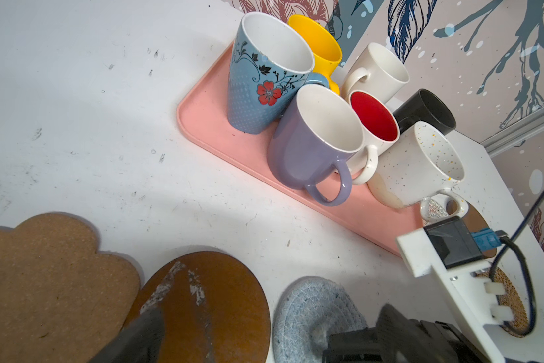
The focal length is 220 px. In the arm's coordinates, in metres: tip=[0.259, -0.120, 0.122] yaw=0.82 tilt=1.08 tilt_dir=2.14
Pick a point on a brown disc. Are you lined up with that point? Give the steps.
Brown disc: pixel (214, 320)
Spot straight below the gripper: (210, 326)
Offset right in the image ~ 0.003 m
Offset up in the image ~ 0.004 m
Image right, in the arm's axes = (cos(yaw), sin(yaw)) = (cos(0.82), sin(0.82)) = (0.682, 0.731)
Image up, in the arm's axes = (-sin(yaw), cos(yaw)) = (-0.731, 0.682)
Move = offset right * image right + offset up * image up = 0.003 * (0.682, 0.731) + 0.004 * (-0.731, 0.682) = (-0.001, 0.005) m
Goal = tip + move = (0.259, -0.120) + (-0.001, 0.005) = (0.258, -0.115) m
Length of the move = sqrt((-0.001)**2 + 0.005**2) = 0.005 m
Lined up (within 0.02 m)? 0.005 < 0.02, so yes
